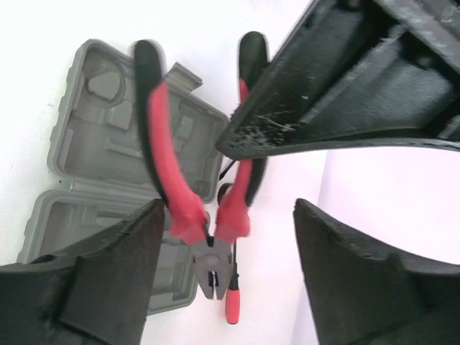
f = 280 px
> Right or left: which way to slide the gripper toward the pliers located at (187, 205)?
Left
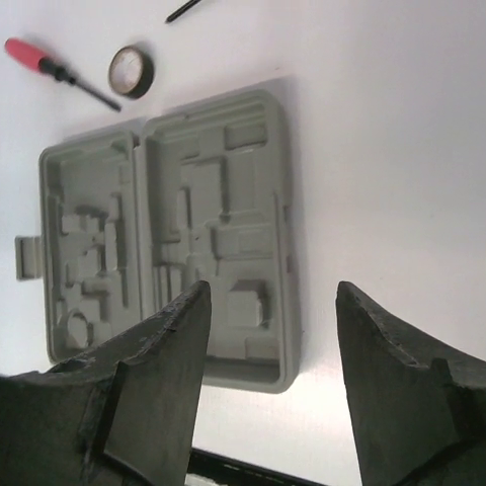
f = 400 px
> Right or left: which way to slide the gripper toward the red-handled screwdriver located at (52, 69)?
Left
